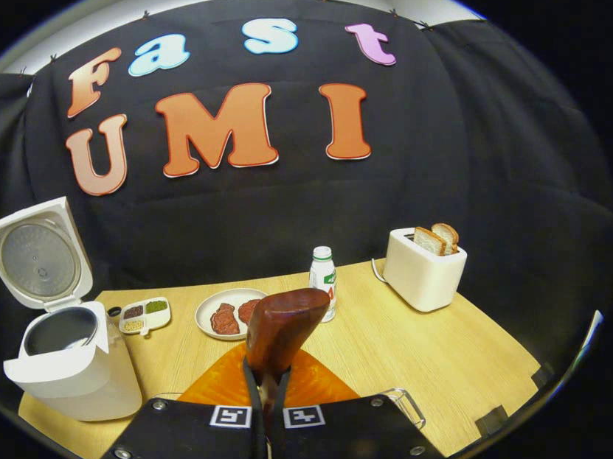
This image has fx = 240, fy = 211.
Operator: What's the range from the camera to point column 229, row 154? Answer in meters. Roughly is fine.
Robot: The camera is 0.64 m from point column 229, row 154.
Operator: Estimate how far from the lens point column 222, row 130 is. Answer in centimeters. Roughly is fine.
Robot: Approximately 61 cm.
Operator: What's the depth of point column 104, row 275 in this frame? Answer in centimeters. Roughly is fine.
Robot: Estimated at 69 cm.
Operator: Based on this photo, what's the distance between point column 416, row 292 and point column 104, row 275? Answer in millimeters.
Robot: About 1108 mm apart.
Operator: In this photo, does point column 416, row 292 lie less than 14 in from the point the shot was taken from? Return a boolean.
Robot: False
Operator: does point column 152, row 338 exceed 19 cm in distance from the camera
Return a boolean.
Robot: True
